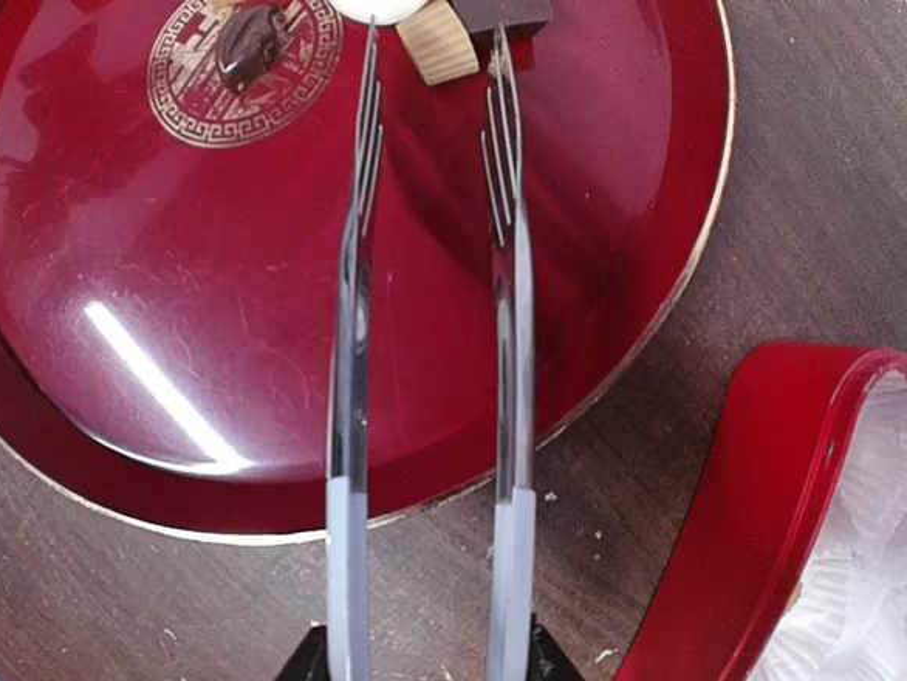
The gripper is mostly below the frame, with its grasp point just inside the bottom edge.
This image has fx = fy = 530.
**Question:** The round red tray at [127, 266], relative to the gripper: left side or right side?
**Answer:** left

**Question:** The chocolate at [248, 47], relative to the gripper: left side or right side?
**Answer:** left

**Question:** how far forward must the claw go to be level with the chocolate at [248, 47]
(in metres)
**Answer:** 0.099 metres

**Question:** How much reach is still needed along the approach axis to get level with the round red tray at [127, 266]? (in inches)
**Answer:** 3.5 inches

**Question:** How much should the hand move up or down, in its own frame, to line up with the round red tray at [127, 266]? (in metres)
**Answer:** up by 0.056 metres

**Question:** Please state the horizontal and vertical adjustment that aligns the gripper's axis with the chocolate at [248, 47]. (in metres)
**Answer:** left by 0.054 metres, up by 0.123 metres

